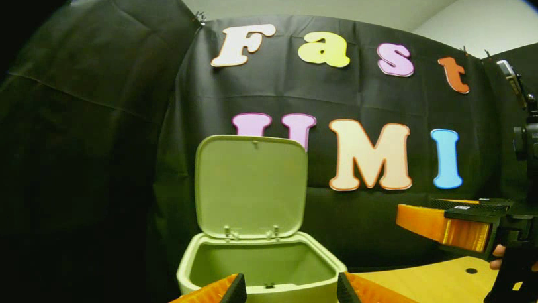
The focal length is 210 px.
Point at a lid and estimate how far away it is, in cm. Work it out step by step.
Pixel: (249, 166)
Endpoints: (194, 186), (306, 186)
Apparent size = 306 − 194 = 112 px
True size ≈ 19.2 cm
Distance = focal length × true size ÷ apparent size = 210 × 19.2 ÷ 112 = 36.0 cm
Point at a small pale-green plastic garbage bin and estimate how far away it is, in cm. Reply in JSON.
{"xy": [251, 244], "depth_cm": 34.4}
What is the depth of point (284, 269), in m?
0.375
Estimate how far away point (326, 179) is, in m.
0.754
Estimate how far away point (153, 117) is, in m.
0.675
